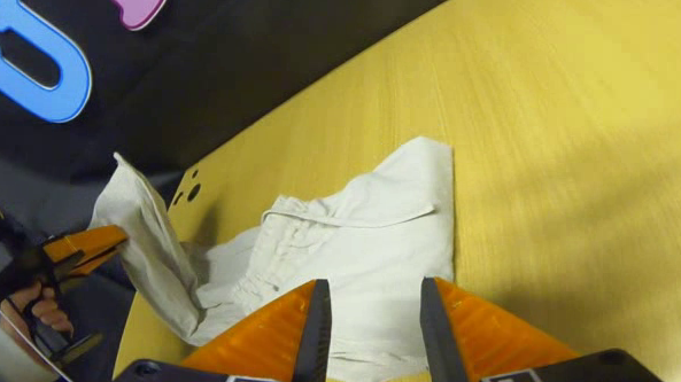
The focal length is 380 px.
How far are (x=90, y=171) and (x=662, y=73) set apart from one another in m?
1.088

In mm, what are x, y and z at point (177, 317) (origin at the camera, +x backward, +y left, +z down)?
(-408, 204, 189)

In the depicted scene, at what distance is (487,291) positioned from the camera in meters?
0.240

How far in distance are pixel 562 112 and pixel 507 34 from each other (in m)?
0.171

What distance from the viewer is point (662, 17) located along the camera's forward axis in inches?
8.46

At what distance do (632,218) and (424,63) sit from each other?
35.5cm

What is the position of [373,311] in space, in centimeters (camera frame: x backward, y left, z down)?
(-26.8, -2.4, 10.6)

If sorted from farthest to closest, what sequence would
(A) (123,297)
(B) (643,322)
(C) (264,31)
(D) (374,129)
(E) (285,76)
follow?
(A) (123,297) > (E) (285,76) > (C) (264,31) > (D) (374,129) > (B) (643,322)

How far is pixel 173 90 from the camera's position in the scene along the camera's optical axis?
615 millimetres

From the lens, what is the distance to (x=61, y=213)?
876 millimetres

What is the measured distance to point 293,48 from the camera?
1.832 ft

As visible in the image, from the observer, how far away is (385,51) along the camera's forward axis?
0.539 m

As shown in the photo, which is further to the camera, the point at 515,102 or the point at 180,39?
the point at 180,39

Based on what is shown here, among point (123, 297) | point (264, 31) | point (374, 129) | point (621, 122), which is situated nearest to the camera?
point (621, 122)

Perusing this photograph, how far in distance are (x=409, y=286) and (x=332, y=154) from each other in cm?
26.1

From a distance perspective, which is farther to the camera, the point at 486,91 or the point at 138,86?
the point at 138,86

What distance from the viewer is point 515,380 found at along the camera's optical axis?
7.0 centimetres

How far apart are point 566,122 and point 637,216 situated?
0.117 meters

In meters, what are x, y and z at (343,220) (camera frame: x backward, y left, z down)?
(-0.353, -0.003, 0.033)

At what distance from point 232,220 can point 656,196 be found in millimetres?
541

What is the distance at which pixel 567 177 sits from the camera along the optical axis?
23.7 cm

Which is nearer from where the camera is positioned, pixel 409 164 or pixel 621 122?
pixel 621 122

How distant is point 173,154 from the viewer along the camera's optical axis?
0.794 meters
